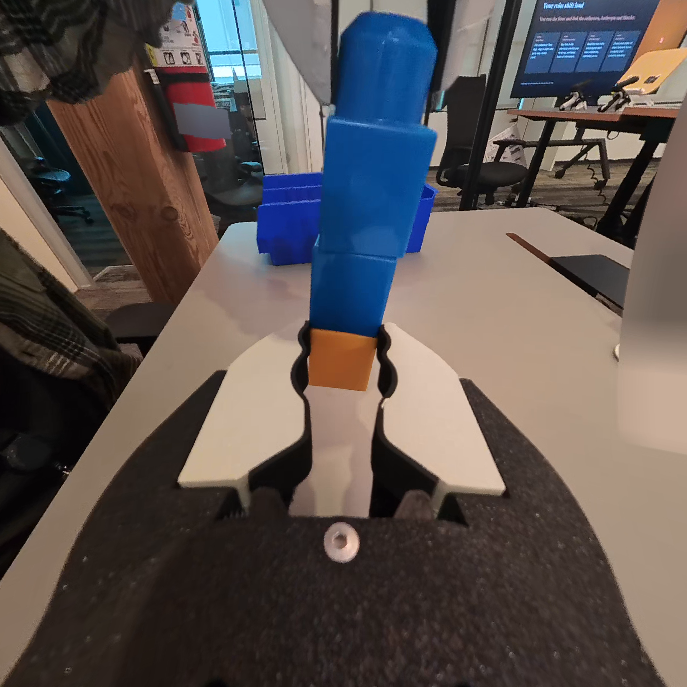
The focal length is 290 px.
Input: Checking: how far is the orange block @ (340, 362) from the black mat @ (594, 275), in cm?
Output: ~51.1 cm.
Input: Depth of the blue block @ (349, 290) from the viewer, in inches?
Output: ~4.5 in.
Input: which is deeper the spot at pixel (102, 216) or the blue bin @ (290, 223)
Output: The spot at pixel (102, 216).
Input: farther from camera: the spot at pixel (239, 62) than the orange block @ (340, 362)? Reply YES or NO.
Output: YES.
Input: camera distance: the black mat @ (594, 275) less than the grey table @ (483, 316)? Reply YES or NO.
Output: NO.
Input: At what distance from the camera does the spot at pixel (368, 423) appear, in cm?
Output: ~25.5 cm.
